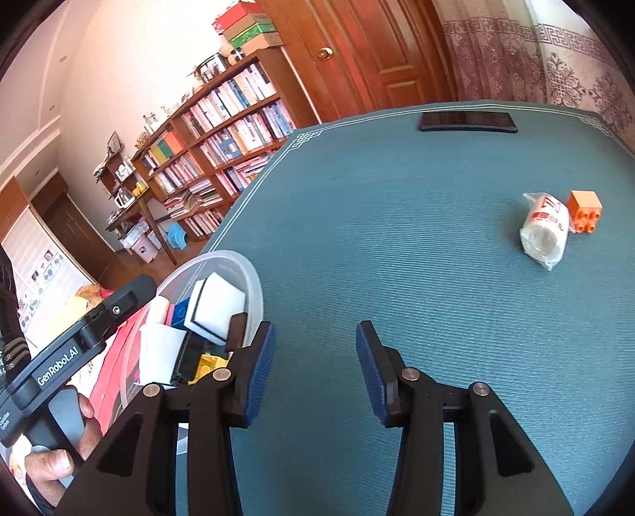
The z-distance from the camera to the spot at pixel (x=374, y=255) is 21 cm.
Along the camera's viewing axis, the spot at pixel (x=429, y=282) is 17 cm out.
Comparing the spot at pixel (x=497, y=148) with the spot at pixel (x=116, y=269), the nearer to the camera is the spot at pixel (x=497, y=148).
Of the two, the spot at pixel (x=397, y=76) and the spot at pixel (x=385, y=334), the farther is the spot at pixel (x=397, y=76).
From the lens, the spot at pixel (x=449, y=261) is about 17 cm away.
